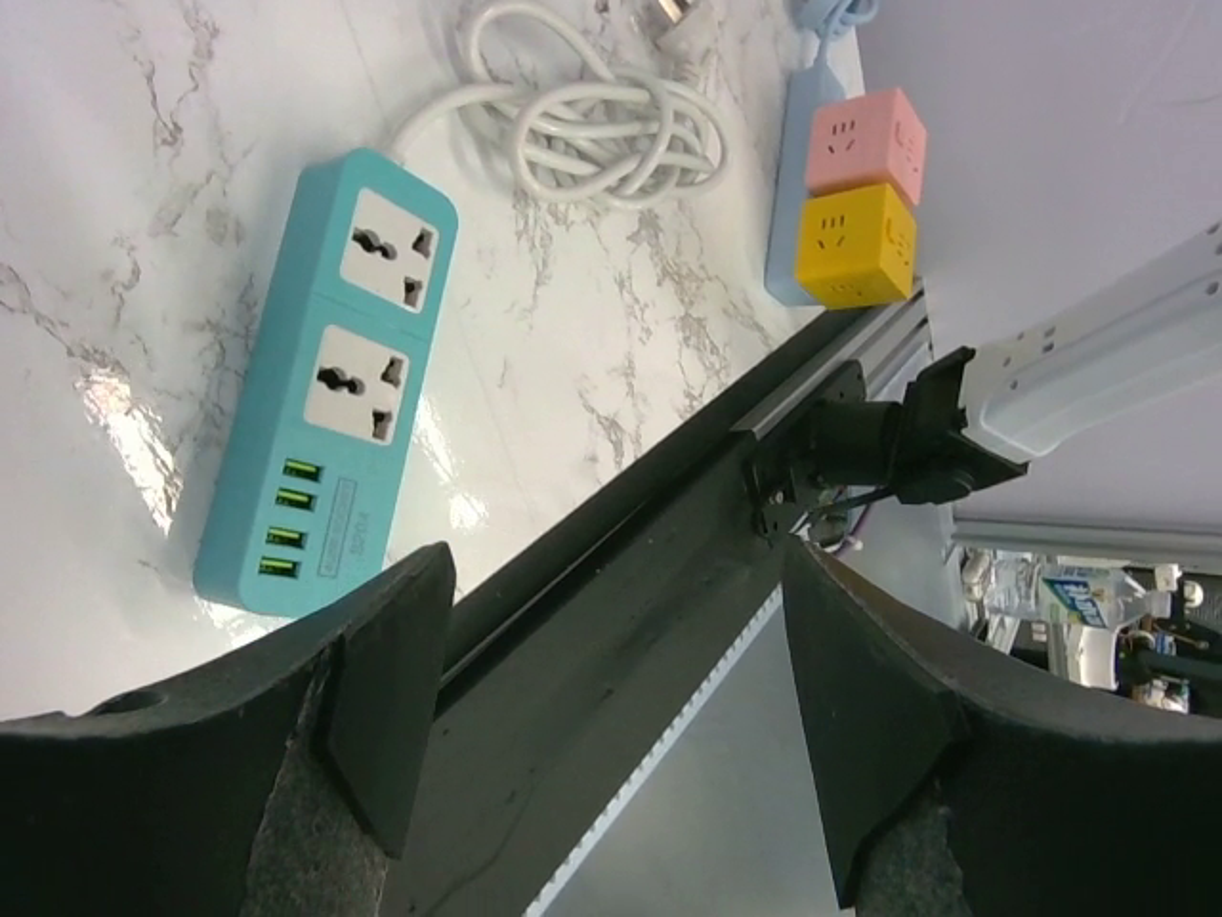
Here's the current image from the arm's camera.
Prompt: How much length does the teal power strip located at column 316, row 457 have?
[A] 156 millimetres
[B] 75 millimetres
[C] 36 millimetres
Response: [A] 156 millimetres

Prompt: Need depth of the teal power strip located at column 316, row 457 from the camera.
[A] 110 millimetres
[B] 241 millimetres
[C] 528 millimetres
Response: [B] 241 millimetres

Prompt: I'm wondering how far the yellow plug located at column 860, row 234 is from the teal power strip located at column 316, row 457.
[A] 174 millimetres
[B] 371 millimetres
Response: [B] 371 millimetres

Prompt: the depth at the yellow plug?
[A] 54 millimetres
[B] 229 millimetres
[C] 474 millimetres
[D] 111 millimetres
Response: [C] 474 millimetres

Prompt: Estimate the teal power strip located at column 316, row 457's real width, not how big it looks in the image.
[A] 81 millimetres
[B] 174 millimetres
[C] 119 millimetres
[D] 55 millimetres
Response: [D] 55 millimetres

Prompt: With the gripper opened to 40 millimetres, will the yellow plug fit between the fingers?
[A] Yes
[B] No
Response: [B] No

